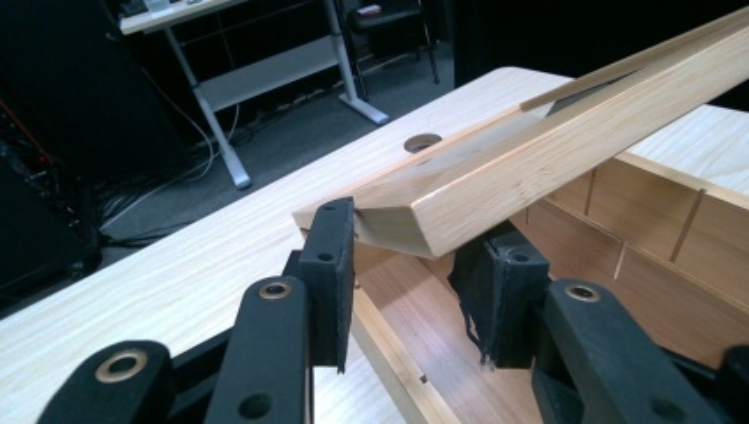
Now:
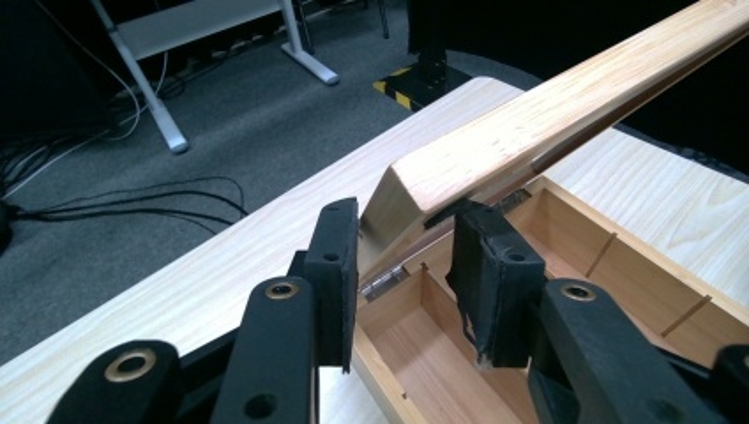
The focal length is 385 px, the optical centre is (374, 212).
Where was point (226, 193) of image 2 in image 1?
hidden
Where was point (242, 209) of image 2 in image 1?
hidden
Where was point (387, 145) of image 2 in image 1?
[407, 124]
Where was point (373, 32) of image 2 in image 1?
[424, 79]
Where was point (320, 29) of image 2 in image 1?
[375, 80]
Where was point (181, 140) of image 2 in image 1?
[245, 178]
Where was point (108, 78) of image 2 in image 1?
[191, 130]
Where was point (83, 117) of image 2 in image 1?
[167, 160]
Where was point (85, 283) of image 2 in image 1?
hidden
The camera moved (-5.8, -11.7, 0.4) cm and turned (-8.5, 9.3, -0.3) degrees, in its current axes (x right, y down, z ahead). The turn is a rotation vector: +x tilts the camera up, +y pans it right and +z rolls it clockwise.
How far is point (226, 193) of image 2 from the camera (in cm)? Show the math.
In image 1: hidden, so can't triangulate
Depth by eye ≈ 146.5 cm
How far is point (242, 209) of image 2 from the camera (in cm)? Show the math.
In image 1: hidden, so can't triangulate
Depth by eye ≈ 139.9 cm
